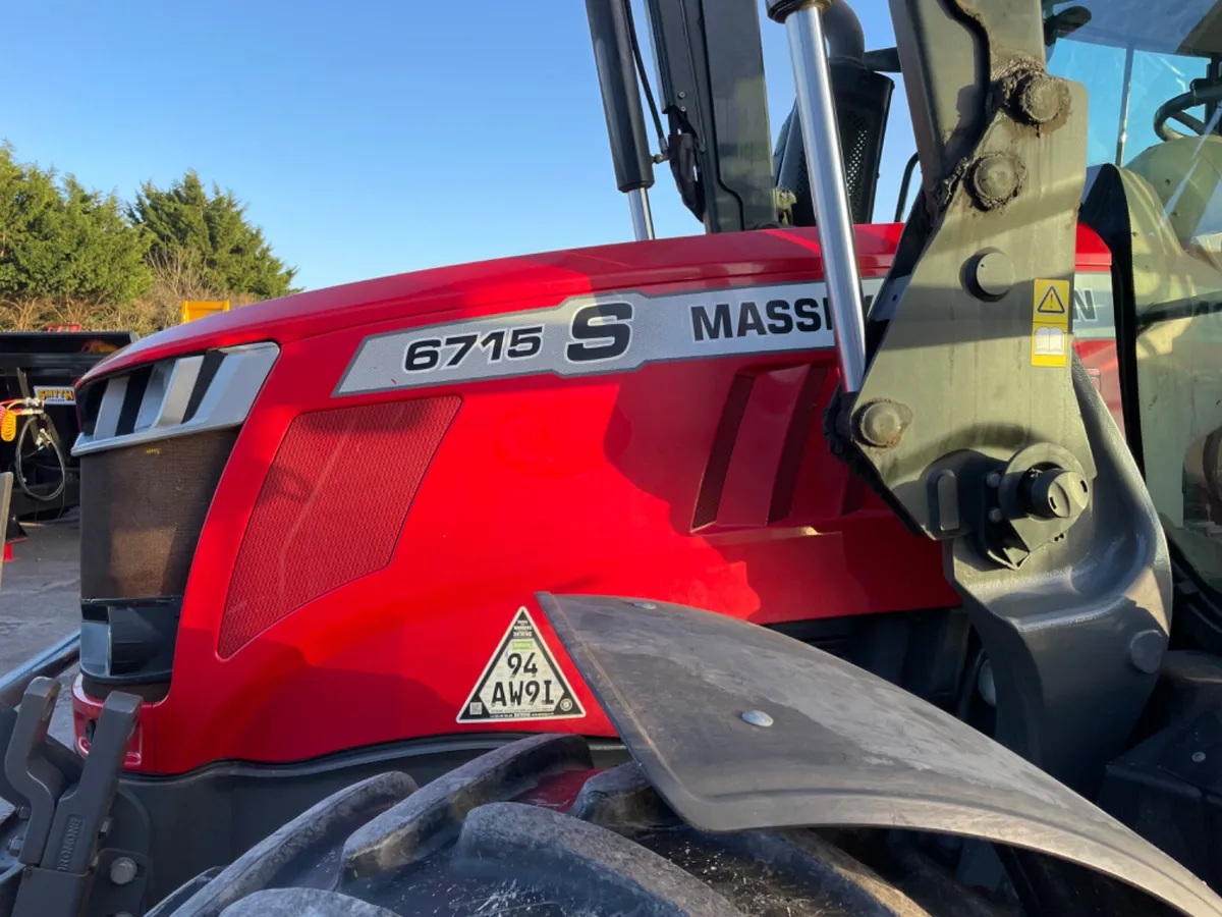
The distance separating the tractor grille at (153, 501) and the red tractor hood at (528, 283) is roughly 0.75m.
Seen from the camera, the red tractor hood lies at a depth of 2.08m.
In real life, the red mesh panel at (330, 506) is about 0.54m long.
